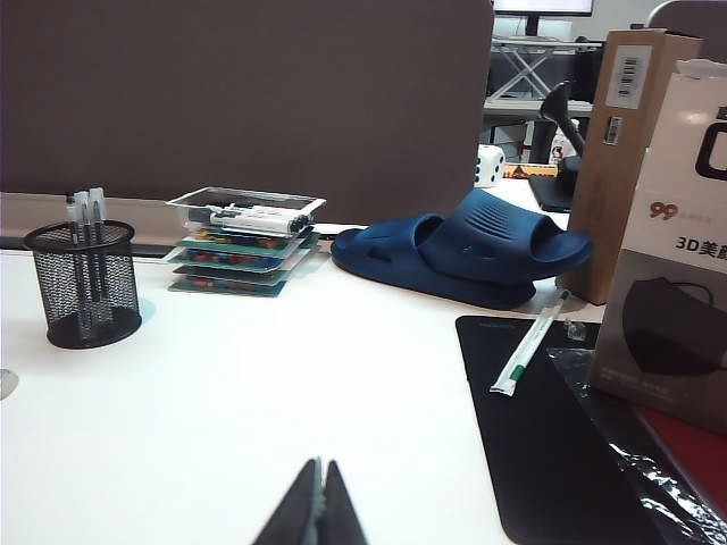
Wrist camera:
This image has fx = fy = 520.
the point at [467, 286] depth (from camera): 0.59 meters
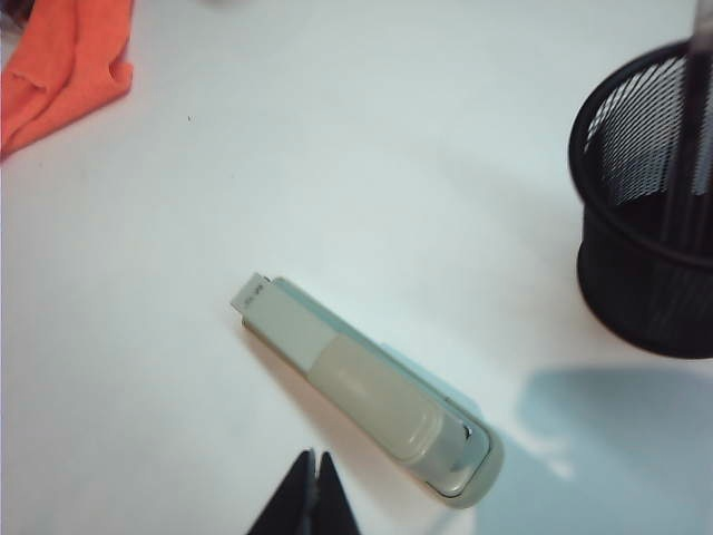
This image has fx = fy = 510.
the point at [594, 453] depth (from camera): 0.21 meters
